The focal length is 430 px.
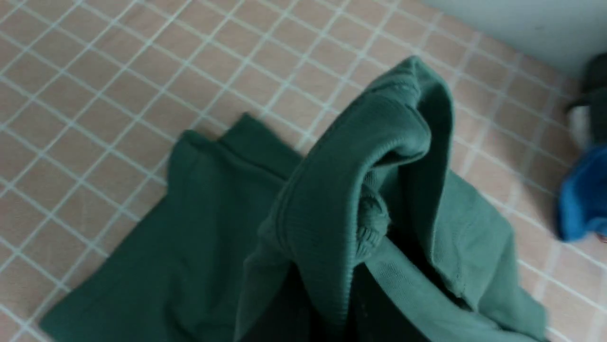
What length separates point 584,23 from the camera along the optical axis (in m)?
0.415

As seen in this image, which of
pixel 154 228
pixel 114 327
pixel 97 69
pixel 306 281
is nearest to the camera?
pixel 306 281

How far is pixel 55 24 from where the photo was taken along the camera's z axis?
1.476 ft

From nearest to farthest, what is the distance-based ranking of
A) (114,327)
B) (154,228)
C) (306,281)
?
(306,281) → (114,327) → (154,228)

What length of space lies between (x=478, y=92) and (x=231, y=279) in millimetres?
306

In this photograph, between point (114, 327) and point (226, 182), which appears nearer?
point (114, 327)

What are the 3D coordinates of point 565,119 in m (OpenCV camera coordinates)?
(0.255, -0.059, 0.434)

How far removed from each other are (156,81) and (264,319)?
0.395m

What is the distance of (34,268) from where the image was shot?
13.91 inches

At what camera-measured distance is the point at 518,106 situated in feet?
1.438

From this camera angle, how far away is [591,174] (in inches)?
13.99

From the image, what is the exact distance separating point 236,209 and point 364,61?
0.683 ft

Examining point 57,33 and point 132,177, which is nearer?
point 132,177

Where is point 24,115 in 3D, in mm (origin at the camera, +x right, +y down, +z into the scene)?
(-272, -60, 407)

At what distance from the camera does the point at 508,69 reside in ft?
1.499

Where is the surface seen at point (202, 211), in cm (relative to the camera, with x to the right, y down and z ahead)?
(-9.5, 2.8, 37.1)

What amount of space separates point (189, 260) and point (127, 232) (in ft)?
0.203

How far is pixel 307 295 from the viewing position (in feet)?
0.304

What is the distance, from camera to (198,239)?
360 millimetres

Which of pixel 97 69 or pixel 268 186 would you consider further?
pixel 97 69

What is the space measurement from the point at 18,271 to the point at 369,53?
38.0 centimetres

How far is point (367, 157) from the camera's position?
0.095 metres

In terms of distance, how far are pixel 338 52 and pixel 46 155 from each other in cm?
29.7
